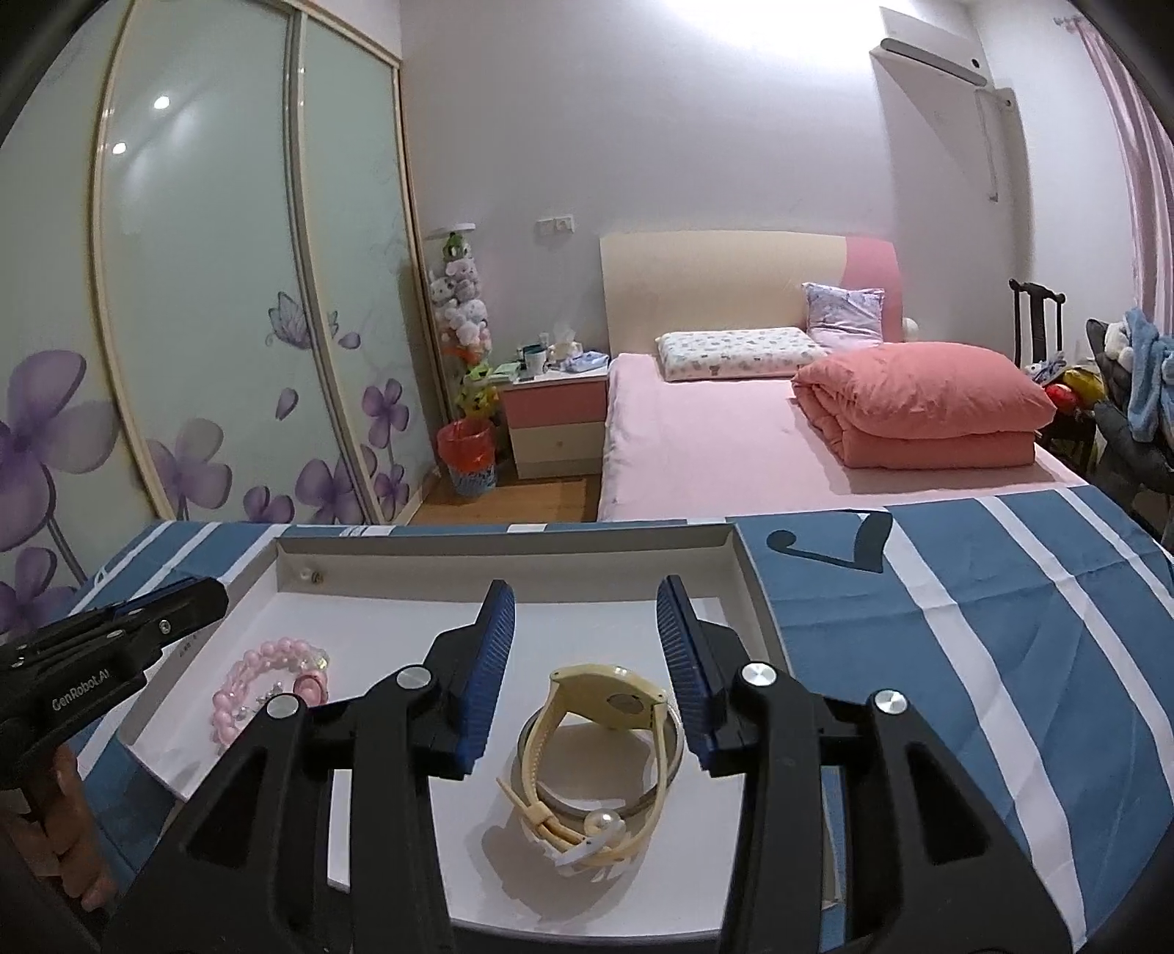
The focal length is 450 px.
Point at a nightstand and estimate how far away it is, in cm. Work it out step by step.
Location: (556, 415)
Edges: (552, 370), (560, 475)
Apparent size = √((560 − 552)² + (475 − 370)²) = 105 px
Physical size ≈ 46.3 cm
Depth = focal length × physical size / apparent size = 450 × 46.3 / 105 = 198.4 cm
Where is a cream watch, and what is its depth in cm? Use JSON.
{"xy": [613, 697], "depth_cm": 15.8}
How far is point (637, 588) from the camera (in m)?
0.252
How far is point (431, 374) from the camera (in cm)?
212.6
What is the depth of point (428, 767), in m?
0.064
